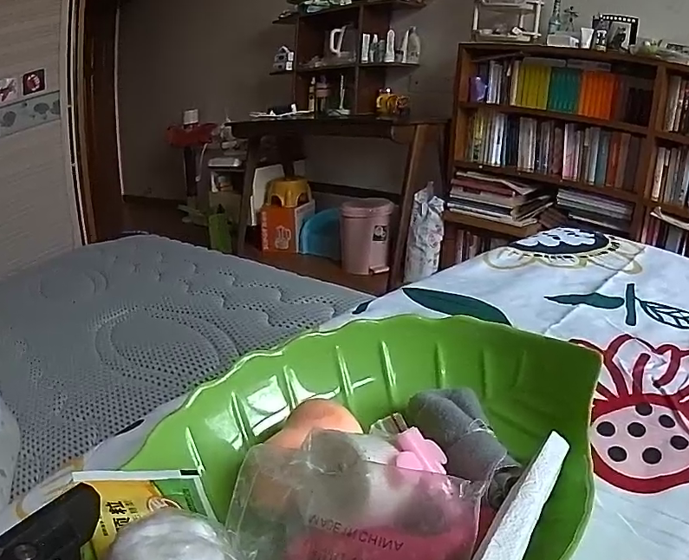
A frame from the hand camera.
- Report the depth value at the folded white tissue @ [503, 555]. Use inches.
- 5.2 inches.
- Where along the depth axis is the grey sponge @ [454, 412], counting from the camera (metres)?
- 0.231 metres.
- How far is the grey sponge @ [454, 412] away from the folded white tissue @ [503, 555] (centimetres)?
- 10.0 centimetres.
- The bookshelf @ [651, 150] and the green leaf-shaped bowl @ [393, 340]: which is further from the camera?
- The bookshelf.
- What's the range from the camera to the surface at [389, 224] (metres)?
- 2.476 metres.
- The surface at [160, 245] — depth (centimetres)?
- 186.6 centimetres.
